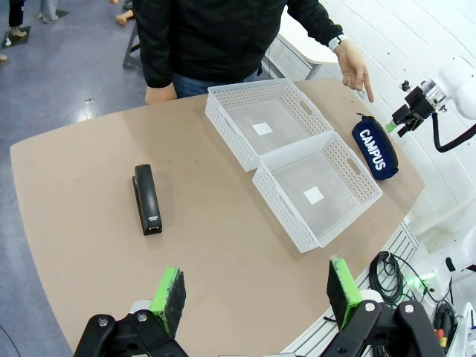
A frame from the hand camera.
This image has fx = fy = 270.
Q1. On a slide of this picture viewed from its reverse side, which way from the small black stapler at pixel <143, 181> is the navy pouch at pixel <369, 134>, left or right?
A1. Left

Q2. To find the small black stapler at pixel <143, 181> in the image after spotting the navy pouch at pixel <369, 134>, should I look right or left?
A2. Left

